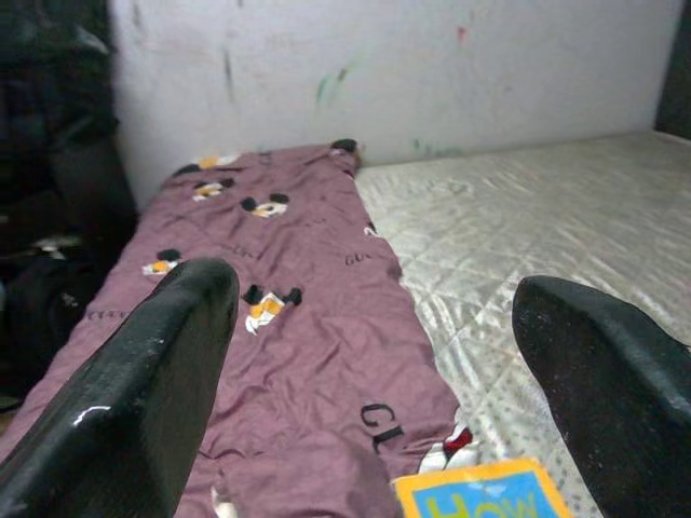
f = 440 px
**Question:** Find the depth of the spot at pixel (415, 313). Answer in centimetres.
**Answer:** Depth: 72.1 cm.

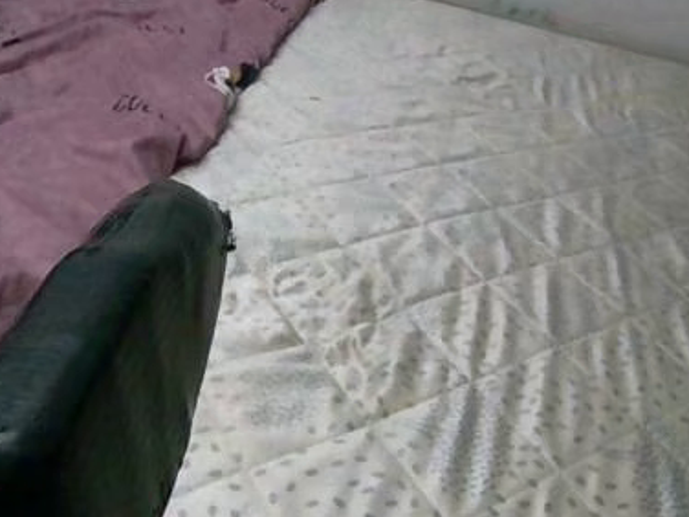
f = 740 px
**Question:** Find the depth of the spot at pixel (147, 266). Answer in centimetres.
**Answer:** Depth: 7.7 cm.

